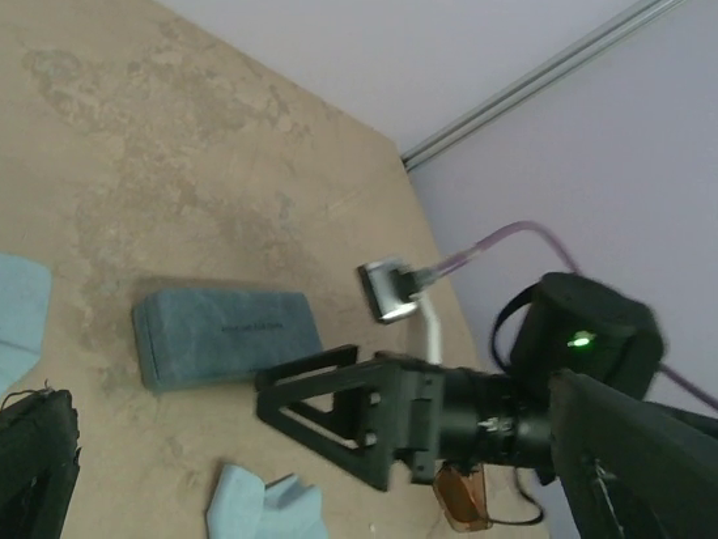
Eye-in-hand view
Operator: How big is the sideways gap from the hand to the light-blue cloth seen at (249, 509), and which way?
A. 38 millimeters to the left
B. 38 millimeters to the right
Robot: A
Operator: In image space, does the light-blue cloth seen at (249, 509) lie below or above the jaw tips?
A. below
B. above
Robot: A
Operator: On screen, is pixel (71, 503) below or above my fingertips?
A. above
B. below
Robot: B
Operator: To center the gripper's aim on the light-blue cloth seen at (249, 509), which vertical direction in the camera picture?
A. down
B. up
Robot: A
